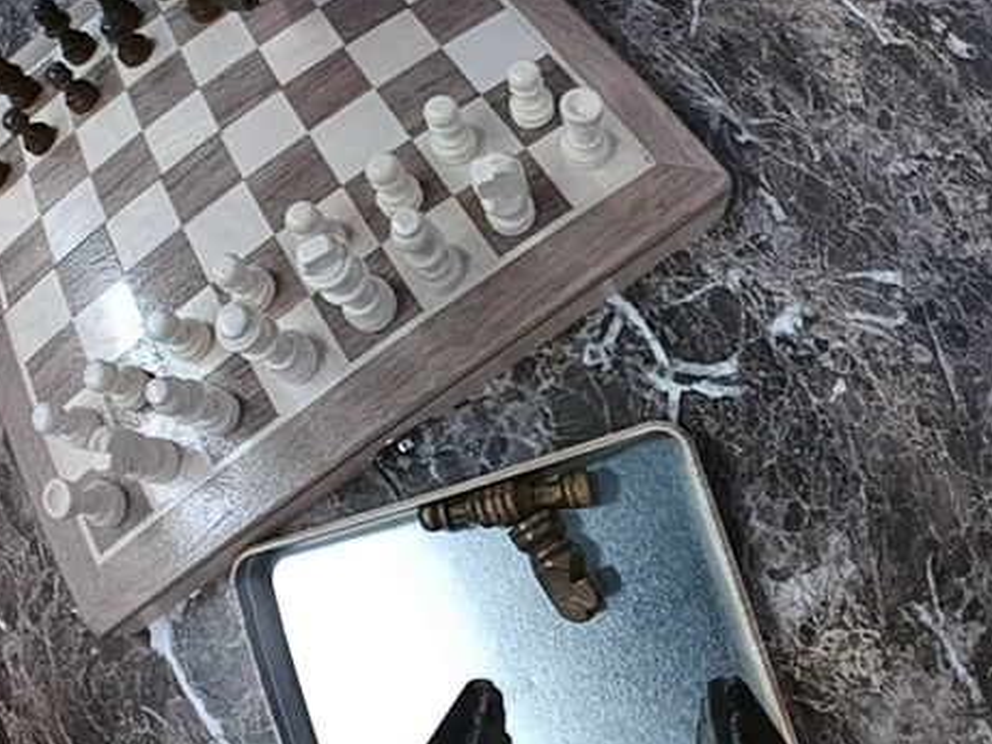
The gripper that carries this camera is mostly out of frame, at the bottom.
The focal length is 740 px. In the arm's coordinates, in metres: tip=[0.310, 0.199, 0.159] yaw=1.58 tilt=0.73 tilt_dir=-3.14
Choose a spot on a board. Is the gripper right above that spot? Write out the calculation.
Board: pixel (259, 111)
Going straight down, the gripper lands at: (605, 619)
Gap right in the picture ≈ -0.136 m
Gap up in the picture ≈ 0.185 m
Picture right, in the arm's axes = (cos(yaw), sin(yaw)) = (cos(1.58), sin(1.58)) = (-0.009, 1.000)
Picture up, in the arm's axes = (-sin(yaw), cos(yaw)) = (-1.000, -0.009)
Move = gap right · picture right + gap up · picture up = -0.136 · (-0.009, 1.000) + 0.185 · (-1.000, -0.009) = (-0.184, -0.138) m
New position = tip + move = (0.310, 0.199) + (-0.184, -0.138) = (0.126, 0.061) m
Length of the move = √((-0.184)² + (-0.138)²) = 0.230 m
Lined up (within 0.02 m)? 0.230 ≥ 0.02, so no
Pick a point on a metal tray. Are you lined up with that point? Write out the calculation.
Metal tray: pixel (374, 615)
Going straight down, the gripper lands at: (605, 619)
Gap right in the picture ≈ -0.081 m
Gap up in the picture ≈ -0.001 m
Picture right, in the arm's axes = (cos(yaw), sin(yaw)) = (cos(1.58), sin(1.58)) = (-0.009, 1.000)
Picture up, in the arm's axes = (-sin(yaw), cos(yaw)) = (-1.000, -0.009)
Move = gap right · picture right + gap up · picture up = -0.081 · (-0.009, 1.000) + (-0.001) · (-1.000, -0.009) = (0.002, -0.081) m
New position = tip + move = (0.310, 0.199) + (0.002, -0.081) = (0.312, 0.118) m
Length of the move = √(0.002² + (-0.081)²) = 0.081 m
Lined up (within 0.02 m)? 0.081 ≥ 0.02, so no
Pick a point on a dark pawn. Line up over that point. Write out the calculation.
Dark pawn: pixel (83, 93)
Going straight down, the gripper lands at: (605, 619)
Gap right in the picture ≈ -0.231 m
Gap up in the picture ≈ 0.204 m
Picture right, in the arm's axes = (cos(yaw), sin(yaw)) = (cos(1.58), sin(1.58)) = (-0.009, 1.000)
Picture up, in the arm's axes = (-sin(yaw), cos(yaw)) = (-1.000, -0.009)
Move = gap right · picture right + gap up · picture up = -0.231 · (-0.009, 1.000) + 0.204 · (-1.000, -0.009) = (-0.202, -0.233) m
New position = tip + move = (0.310, 0.199) + (-0.202, -0.233) = (0.108, -0.034) m
Length of the move = √((-0.202)² + (-0.233)²) = 0.308 m
Lined up to begin with (within 0.02 m)? 0.308 ≥ 0.02, so no
